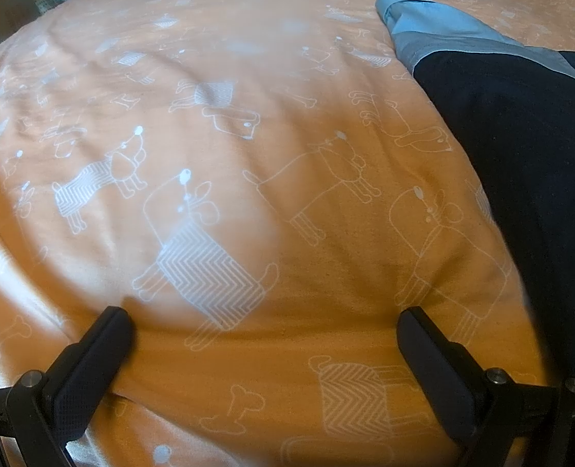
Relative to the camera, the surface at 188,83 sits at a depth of 0.172 meters.
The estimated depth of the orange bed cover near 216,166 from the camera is 0.129 meters.
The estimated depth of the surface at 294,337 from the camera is 0.094 meters.
